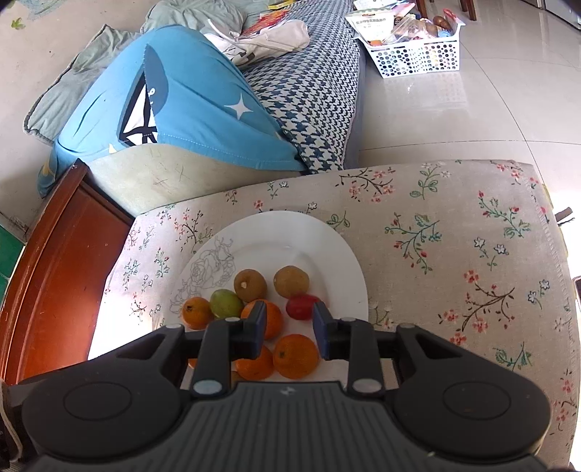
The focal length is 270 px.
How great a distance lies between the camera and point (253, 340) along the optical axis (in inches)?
3.70

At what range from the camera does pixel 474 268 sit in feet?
0.536

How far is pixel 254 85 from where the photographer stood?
377 mm

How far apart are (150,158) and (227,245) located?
0.528 ft

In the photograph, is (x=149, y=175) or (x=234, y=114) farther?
(x=149, y=175)

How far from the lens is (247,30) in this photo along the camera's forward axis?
3.015 ft

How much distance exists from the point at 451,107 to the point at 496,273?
2.691 feet

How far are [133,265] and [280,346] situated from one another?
306 millimetres

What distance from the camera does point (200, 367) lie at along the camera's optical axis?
6.4cm

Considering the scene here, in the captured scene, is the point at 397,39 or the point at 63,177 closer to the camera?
the point at 63,177

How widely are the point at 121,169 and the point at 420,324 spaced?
40.9 cm

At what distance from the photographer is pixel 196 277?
27.3 centimetres

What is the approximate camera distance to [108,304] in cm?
35.8

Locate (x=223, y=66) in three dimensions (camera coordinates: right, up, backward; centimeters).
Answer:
(-6.2, 17.4, -21.9)

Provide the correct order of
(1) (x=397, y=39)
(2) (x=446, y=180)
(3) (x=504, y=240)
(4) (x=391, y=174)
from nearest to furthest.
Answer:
1. (3) (x=504, y=240)
2. (2) (x=446, y=180)
3. (4) (x=391, y=174)
4. (1) (x=397, y=39)

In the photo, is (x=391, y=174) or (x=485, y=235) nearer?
(x=485, y=235)

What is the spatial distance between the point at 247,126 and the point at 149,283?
0.238 metres

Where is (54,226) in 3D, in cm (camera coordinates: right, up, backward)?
(-36.0, 2.7, -30.5)

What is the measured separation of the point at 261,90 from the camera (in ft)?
1.184

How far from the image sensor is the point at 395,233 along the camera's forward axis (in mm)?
207

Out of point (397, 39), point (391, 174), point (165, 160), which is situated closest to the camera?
point (391, 174)

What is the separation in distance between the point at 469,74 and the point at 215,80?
3.437 feet

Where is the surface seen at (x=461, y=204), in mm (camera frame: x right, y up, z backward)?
(145, 32, -189)
